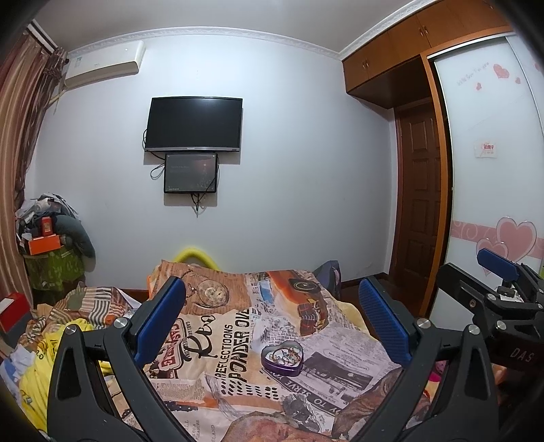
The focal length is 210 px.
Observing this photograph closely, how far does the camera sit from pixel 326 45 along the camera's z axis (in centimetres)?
154.1

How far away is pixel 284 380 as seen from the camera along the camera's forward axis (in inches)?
13.92

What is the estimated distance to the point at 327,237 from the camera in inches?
74.17

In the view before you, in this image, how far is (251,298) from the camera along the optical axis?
0.801 m

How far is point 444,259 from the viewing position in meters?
0.973

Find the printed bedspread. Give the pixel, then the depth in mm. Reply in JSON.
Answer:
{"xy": [221, 340], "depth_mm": 464}

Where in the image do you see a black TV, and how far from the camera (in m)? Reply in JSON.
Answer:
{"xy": [193, 124], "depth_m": 1.345}

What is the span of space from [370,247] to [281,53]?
7.151 ft

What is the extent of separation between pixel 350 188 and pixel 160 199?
1666 millimetres

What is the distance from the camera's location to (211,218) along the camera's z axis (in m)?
1.543

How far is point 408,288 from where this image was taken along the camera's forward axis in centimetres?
180.5

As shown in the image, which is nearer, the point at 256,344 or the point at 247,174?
the point at 256,344

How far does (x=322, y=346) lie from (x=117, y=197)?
1.633 metres

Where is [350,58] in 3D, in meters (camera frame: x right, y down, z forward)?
(0.806, -1.657, 1.585)

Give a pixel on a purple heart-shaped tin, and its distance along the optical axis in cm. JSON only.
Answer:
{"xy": [282, 357], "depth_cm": 40.7}

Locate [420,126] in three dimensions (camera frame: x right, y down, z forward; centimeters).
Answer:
(151.3, -94.7, 159.6)

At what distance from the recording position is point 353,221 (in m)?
1.958

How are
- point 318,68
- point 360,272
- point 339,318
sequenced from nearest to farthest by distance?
point 339,318, point 318,68, point 360,272

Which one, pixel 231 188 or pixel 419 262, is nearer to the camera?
pixel 231 188

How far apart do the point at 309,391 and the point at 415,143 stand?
2276 millimetres
